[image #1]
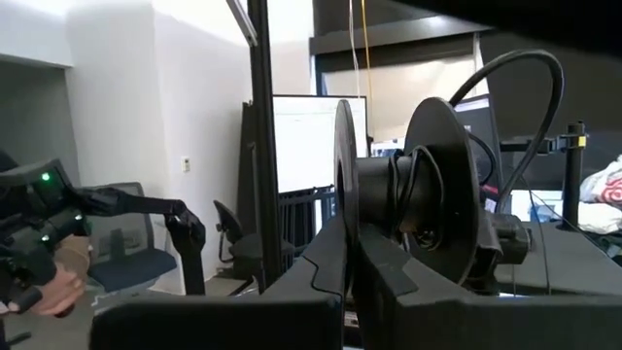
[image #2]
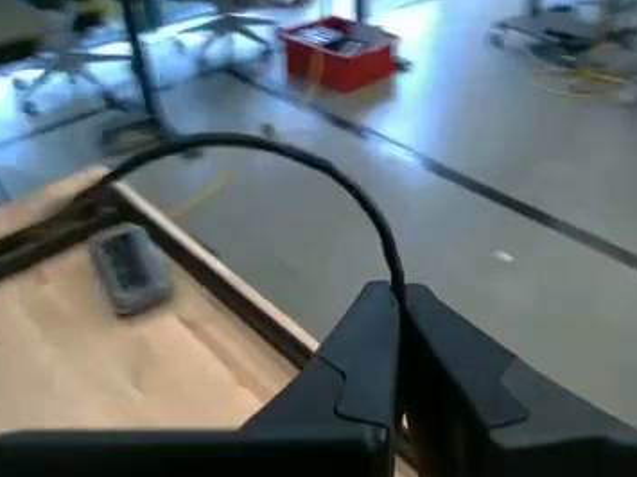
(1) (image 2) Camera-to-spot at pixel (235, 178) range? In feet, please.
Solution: 8.0 feet.
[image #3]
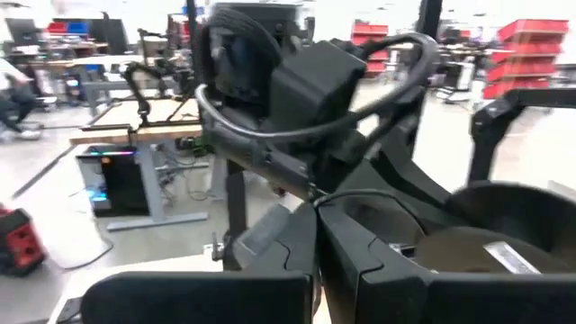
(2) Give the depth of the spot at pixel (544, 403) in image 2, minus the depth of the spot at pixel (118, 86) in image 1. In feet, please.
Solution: -8.7 feet.
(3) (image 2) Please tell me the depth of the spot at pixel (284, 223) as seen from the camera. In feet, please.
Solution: 7.2 feet.
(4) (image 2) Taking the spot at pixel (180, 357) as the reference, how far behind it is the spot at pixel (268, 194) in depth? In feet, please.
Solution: 5.4 feet.
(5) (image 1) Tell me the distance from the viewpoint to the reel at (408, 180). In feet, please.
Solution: 0.4 feet.
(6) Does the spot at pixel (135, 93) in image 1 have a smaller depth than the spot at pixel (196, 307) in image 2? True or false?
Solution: False.
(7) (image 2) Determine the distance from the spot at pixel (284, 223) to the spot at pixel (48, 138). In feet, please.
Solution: 4.4 feet.
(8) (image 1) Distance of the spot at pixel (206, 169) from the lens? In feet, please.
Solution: 9.7 feet.
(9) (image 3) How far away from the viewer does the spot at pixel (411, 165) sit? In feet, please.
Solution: 0.6 feet.
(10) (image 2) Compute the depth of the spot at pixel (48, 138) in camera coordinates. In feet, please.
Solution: 9.0 feet.
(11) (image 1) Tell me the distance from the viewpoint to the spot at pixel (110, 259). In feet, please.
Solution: 7.7 feet.
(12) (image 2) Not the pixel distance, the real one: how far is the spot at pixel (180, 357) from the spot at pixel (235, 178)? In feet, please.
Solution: 6.0 feet.
